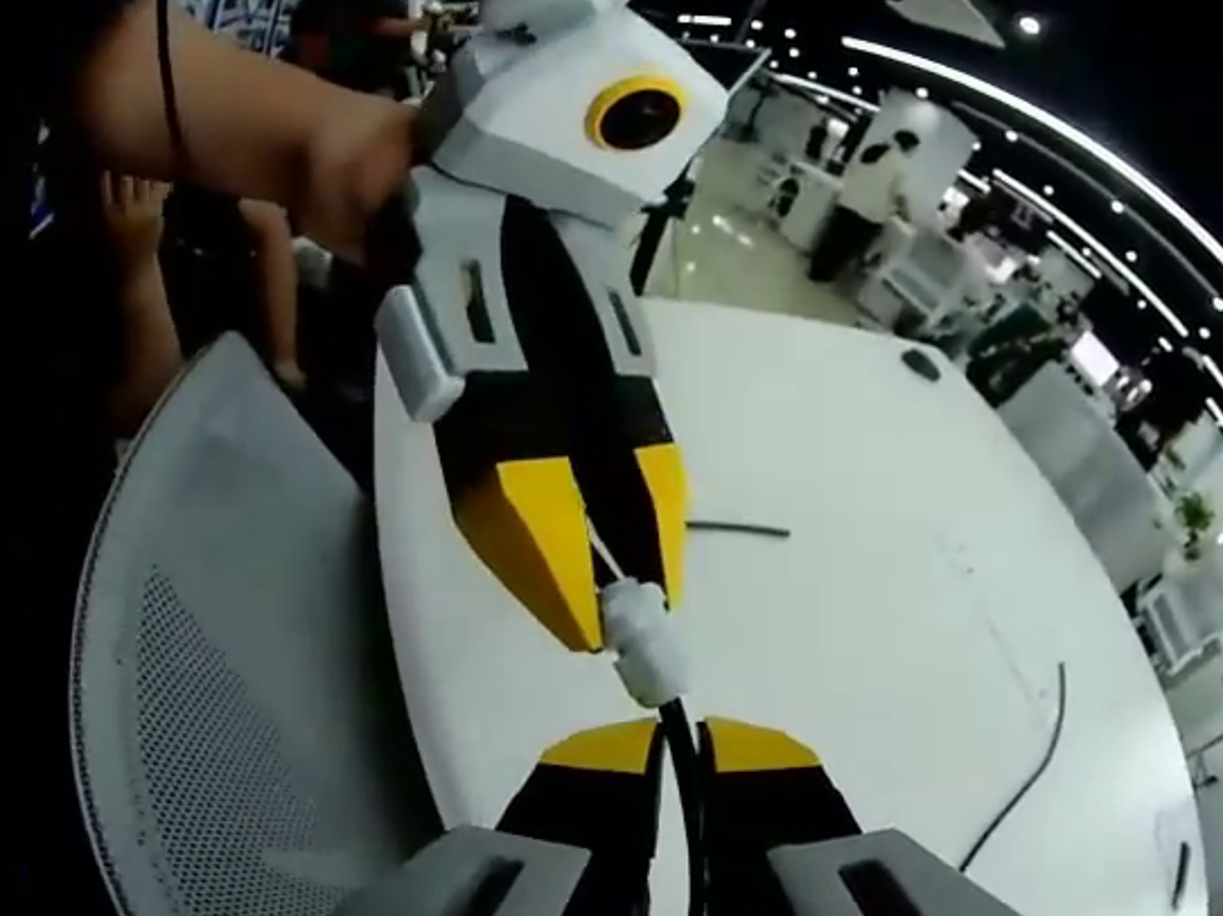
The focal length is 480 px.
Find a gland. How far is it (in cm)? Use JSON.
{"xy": [637, 635], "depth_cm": 11.0}
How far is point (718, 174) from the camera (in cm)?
413.5
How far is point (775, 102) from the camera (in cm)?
410.3
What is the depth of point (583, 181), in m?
0.122
